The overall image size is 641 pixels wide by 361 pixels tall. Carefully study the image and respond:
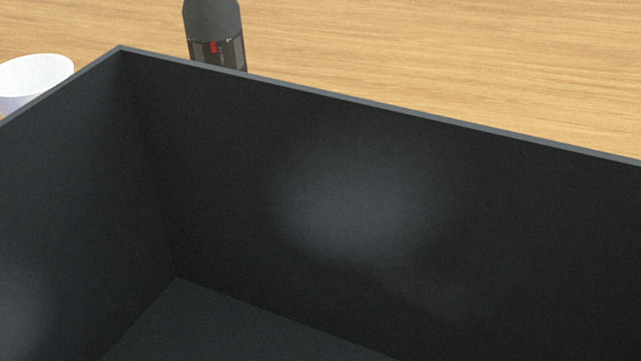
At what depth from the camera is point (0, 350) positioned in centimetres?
42.8

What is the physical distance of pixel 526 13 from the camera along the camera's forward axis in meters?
0.98

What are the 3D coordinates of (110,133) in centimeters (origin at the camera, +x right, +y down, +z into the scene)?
(-14.5, -3.2, 46.9)

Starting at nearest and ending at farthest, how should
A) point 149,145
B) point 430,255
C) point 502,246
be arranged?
point 502,246 < point 430,255 < point 149,145

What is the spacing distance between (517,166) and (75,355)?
0.34 m

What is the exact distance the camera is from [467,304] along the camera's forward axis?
1.446ft

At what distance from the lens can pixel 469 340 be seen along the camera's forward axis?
0.46 m

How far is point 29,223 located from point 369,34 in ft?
2.06

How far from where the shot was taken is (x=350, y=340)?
0.52 m

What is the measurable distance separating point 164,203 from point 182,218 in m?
0.02

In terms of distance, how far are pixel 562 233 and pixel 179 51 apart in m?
0.68

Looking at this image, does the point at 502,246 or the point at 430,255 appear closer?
the point at 502,246

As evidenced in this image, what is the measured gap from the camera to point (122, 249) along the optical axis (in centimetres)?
51.3

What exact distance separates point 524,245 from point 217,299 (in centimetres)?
27.6

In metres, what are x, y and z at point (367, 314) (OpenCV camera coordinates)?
(0.034, 0.097, 0.495)

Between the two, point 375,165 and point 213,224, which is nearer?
point 375,165

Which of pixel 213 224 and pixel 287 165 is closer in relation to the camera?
pixel 287 165

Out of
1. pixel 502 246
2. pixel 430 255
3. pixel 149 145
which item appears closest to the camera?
pixel 502 246

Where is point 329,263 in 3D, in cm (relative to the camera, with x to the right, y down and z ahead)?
(0.6, 5.9, 48.2)

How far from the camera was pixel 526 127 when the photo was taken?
751mm

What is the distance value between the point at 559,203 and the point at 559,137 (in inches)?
15.61

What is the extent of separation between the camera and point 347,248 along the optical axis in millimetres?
464

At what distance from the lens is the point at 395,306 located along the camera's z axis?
47.5 cm
